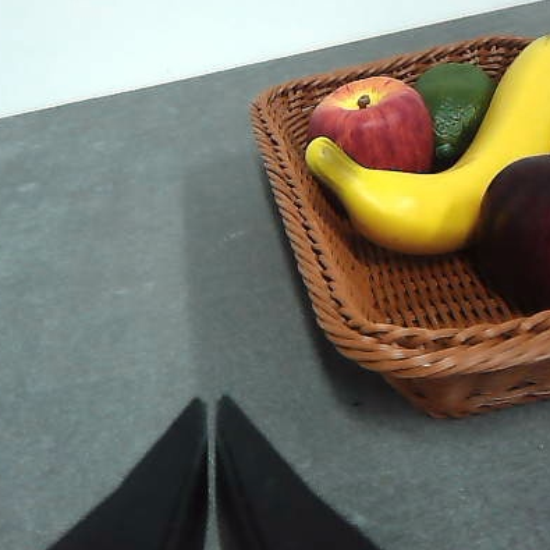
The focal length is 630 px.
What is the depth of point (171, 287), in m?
0.37
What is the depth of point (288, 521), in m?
0.08
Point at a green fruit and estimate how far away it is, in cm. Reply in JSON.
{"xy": [457, 89], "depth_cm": 37.4}
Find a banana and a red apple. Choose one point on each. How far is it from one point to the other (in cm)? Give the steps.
Banana: pixel (411, 213), depth ≈ 29.5 cm
Red apple: pixel (376, 117), depth ≈ 33.2 cm
Offset across the image ≈ 5.4 cm
Depth offset = 33.2 - 29.5 = 3.7 cm
Total distance = sqrt(offset across the image^2 + depth offset^2) = sqrt(5.4^2 + 3.7^2) = 6.5 cm
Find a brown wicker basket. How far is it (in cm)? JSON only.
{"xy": [371, 291], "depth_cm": 31.3}
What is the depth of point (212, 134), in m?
0.56
